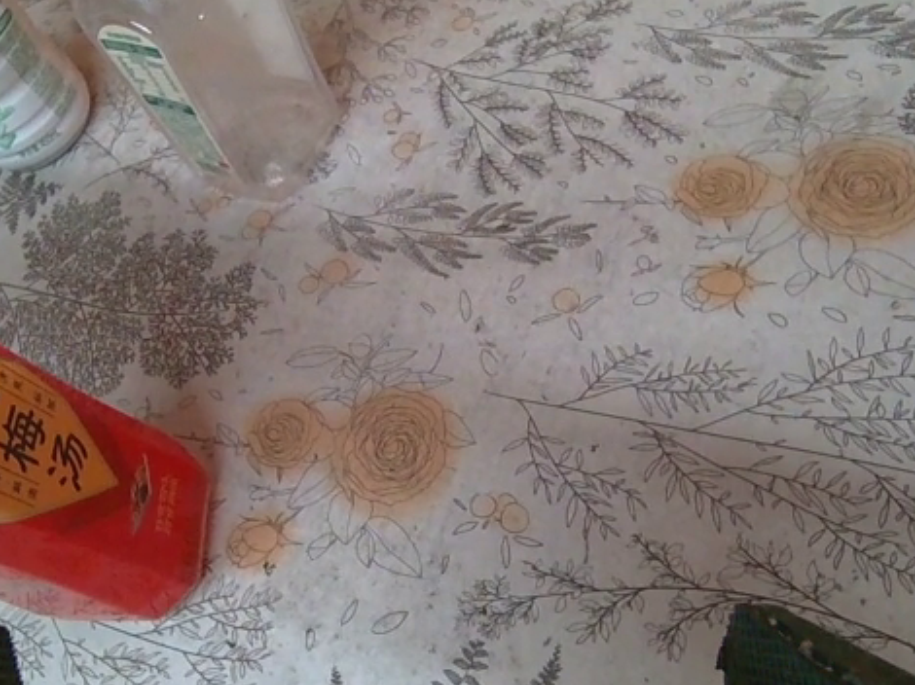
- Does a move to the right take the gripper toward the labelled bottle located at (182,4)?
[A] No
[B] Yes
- A
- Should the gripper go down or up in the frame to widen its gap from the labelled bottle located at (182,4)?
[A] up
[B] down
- B
